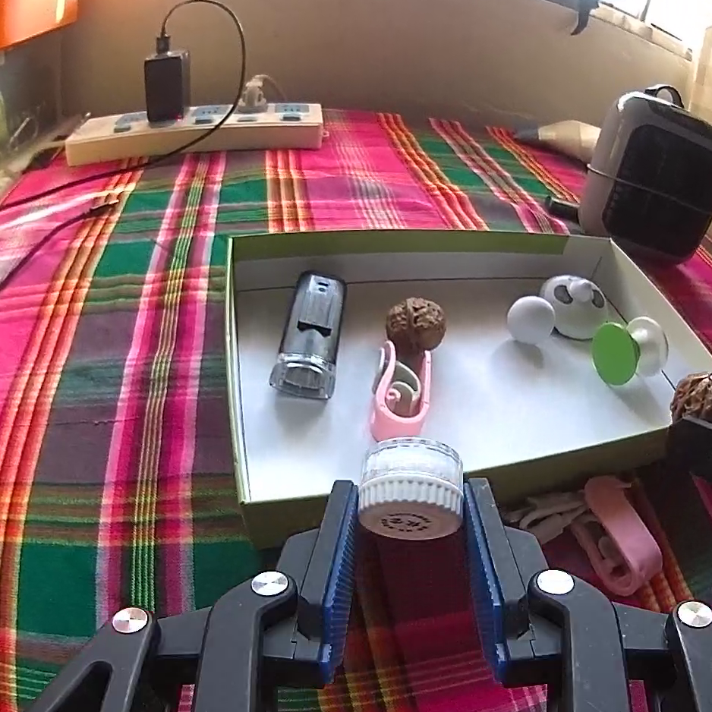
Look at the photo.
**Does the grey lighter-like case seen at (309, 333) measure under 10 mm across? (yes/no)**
No

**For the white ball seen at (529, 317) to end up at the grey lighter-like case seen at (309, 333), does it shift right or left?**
left

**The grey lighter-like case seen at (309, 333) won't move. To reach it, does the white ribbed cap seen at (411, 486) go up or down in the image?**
up

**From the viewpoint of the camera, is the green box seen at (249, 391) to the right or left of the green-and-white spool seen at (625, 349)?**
left

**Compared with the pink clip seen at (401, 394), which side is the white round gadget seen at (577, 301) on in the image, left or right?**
right

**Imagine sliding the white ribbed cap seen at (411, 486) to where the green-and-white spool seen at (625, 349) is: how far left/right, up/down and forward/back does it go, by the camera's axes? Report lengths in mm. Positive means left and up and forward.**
(-110, 39, 111)

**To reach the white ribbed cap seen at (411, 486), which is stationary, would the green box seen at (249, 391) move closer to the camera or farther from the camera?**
closer

